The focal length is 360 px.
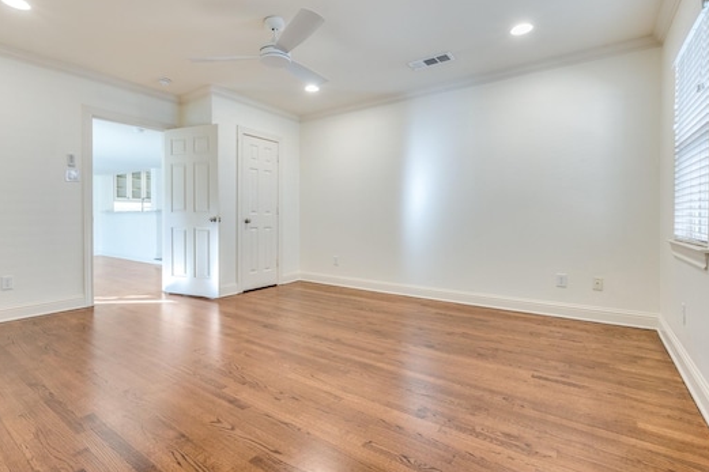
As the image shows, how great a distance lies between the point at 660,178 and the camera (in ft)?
10.7

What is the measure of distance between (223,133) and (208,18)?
176 centimetres

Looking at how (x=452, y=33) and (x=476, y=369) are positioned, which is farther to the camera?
(x=452, y=33)

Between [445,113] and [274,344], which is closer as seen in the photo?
[274,344]

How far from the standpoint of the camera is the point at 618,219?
3472 mm

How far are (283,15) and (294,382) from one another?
2591 millimetres

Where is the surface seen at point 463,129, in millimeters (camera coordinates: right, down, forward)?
(1198, -1203, 4126)

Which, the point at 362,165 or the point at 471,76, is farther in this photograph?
the point at 362,165

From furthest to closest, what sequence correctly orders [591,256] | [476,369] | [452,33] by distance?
[591,256], [452,33], [476,369]

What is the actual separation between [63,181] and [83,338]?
5.65ft

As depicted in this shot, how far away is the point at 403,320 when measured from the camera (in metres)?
3.54

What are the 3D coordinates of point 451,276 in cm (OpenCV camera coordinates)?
(108, 46, 430)

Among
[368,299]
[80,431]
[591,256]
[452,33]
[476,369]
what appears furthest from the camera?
[368,299]

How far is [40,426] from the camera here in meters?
1.61

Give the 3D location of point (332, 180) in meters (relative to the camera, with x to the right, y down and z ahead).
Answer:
(-0.34, -0.82, 5.16)

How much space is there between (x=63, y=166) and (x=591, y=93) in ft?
17.1

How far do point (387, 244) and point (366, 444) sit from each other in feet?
10.6

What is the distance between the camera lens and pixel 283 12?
258cm

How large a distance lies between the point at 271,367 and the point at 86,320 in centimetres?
220

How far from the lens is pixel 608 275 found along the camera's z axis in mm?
3544

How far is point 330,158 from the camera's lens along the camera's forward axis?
5168 millimetres

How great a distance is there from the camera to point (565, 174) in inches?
144

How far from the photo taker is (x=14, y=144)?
3.08 metres
